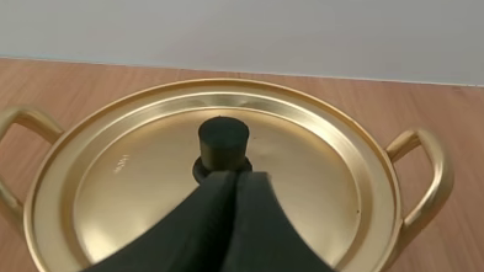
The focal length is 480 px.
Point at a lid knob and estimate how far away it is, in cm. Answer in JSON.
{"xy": [223, 138], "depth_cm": 20.8}
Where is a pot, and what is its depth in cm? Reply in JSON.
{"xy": [441, 185], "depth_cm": 20.8}
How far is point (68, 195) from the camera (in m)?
0.209
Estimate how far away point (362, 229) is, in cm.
21.1
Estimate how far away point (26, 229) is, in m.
0.185
